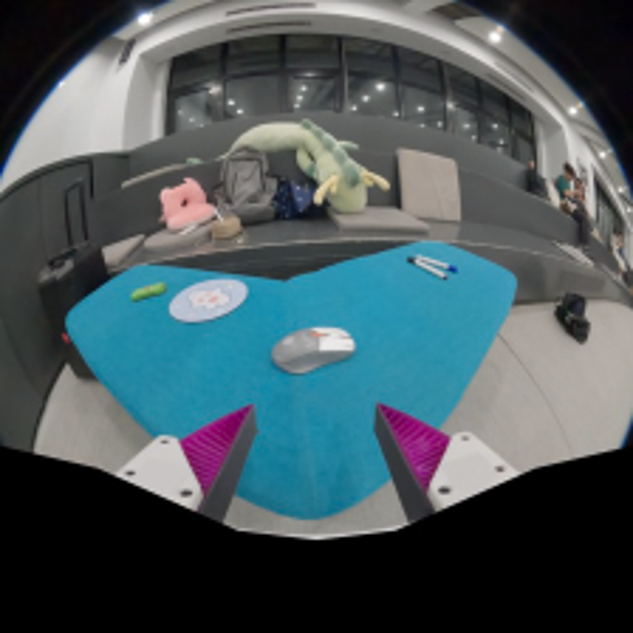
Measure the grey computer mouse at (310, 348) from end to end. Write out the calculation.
Physical size: about 12.3 cm
Endpoints: (274, 362), (348, 335)
Size in pixels = sqrt((348 - 274)^2 + (362 - 335)^2) = 79 px
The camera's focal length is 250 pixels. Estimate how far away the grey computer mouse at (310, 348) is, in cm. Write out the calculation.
Distance = focal length * physical size / size in pixels = 250 * 12.3 / 79 = 38.9 cm
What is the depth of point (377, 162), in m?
1.271
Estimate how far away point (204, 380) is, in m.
0.348
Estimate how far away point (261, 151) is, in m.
1.091
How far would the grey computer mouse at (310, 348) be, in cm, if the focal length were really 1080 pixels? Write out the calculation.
Distance = focal length * physical size / size in pixels = 1080 * 12.3 / 79 = 168.2 cm
